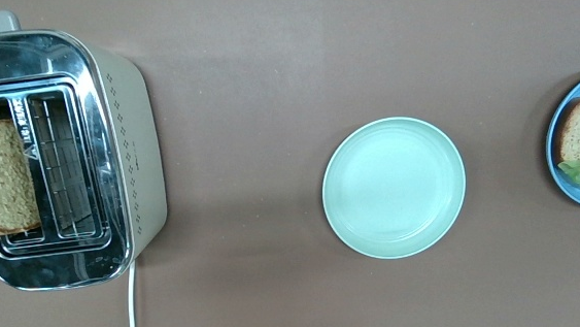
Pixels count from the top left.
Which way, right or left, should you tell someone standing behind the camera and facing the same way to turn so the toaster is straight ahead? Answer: Left
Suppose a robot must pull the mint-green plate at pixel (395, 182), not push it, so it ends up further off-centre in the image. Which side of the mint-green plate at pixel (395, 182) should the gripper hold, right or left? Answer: Right
